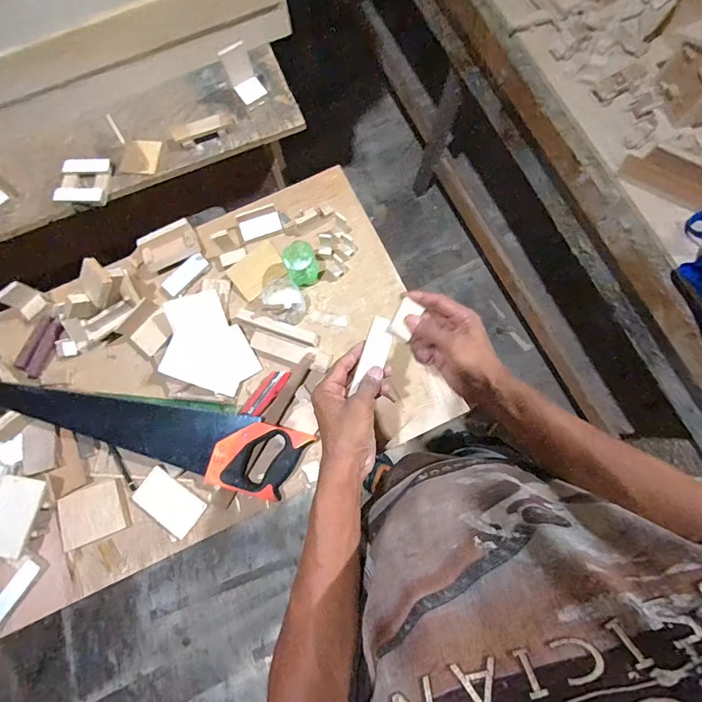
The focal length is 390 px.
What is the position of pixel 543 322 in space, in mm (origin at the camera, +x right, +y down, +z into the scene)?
(612, -89, 1243)

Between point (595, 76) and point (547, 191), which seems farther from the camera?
point (547, 191)

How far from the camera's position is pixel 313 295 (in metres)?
0.706

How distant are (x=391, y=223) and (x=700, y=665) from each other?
1.520 meters

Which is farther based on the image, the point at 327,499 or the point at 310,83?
the point at 310,83

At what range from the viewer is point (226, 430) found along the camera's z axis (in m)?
0.632

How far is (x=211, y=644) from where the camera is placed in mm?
1243

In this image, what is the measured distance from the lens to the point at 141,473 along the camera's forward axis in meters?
0.635

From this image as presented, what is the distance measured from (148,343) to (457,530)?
59.0 cm

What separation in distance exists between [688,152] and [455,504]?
0.832m

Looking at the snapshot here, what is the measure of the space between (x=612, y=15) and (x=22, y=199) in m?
1.234

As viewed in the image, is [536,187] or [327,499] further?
[536,187]

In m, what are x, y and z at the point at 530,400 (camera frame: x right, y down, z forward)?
(0.189, 0.053, 0.413)

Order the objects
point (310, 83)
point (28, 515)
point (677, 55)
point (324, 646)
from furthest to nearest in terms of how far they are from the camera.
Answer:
point (310, 83) → point (677, 55) → point (28, 515) → point (324, 646)

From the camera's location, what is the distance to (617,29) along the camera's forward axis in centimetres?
79.1

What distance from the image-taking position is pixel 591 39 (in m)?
0.795

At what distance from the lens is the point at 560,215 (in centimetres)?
93.3

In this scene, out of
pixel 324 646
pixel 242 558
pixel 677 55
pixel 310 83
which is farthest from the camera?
pixel 310 83

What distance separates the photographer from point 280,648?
0.342m

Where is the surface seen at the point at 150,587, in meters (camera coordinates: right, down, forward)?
(-0.656, 0.774, 1.278)

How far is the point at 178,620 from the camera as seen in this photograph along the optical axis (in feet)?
4.121

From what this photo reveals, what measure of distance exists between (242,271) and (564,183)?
71.2cm

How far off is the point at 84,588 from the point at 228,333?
1.476 feet
